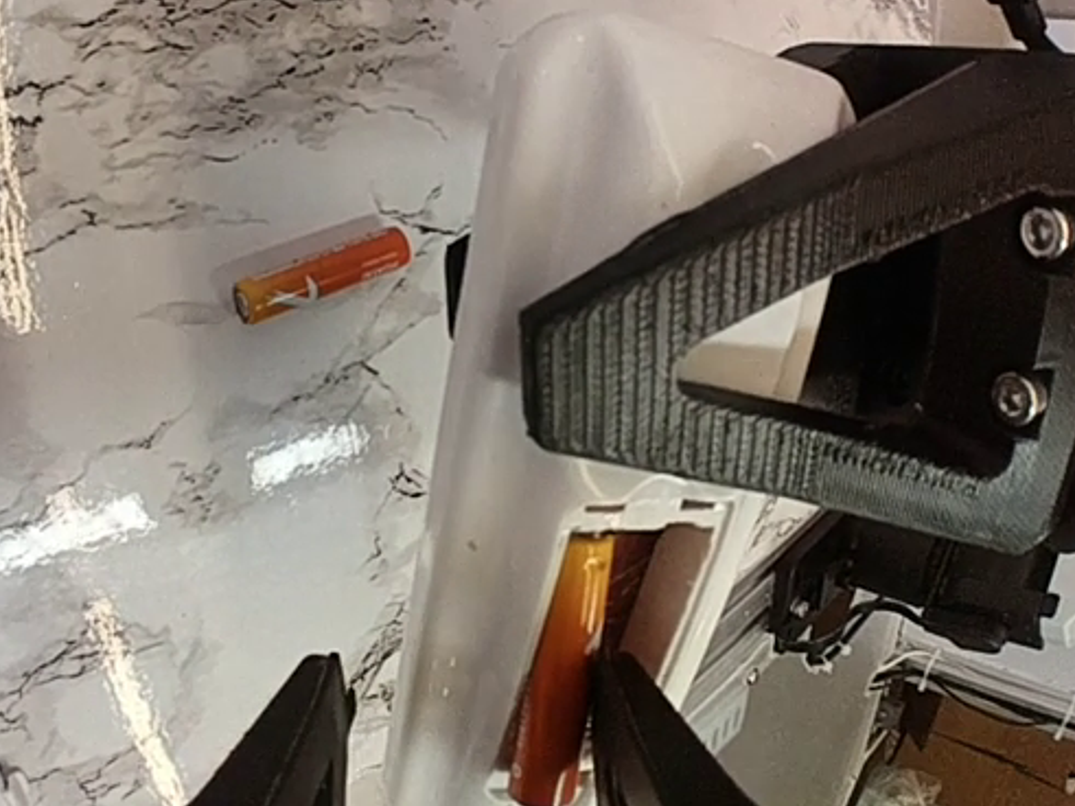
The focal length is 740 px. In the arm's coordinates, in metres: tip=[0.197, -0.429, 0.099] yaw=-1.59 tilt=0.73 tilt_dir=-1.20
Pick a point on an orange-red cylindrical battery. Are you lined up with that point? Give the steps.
Orange-red cylindrical battery: at (561, 662)
Going straight down, the gripper lands at: (468, 688)
Error right in the picture ≈ 0.009 m
Error up in the picture ≈ 0.005 m
Picture right, in the arm's axes = (cos(yaw), sin(yaw)) = (cos(-1.59), sin(-1.59)) = (-0.019, -1.000)
Picture up, in the arm's axes = (-sin(yaw), cos(yaw)) = (1.000, -0.019)
Move = error right * picture right + error up * picture up = 0.009 * (-0.019, -1.000) + 0.005 * (1.000, -0.019) = (0.005, -0.009) m
Goal = tip + move = (0.197, -0.429) + (0.005, -0.009) = (0.202, -0.438) m
Length of the move = sqrt(0.005^2 + (-0.009)^2) = 0.010 m
Lined up (within 0.02 m)? 0.010 < 0.02, so yes
